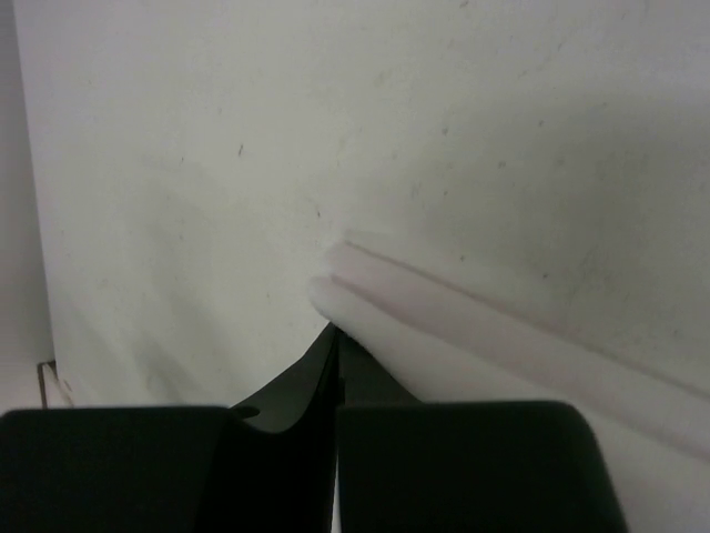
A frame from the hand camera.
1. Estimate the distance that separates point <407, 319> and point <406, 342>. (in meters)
Just about 0.007m.
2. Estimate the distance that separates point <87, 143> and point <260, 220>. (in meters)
Just about 0.225m.
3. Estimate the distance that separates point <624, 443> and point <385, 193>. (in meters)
Just about 0.089m.
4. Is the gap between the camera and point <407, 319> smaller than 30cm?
yep
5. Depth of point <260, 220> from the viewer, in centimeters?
Estimated at 18.2cm.
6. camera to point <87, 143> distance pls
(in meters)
I'd say 0.322m.
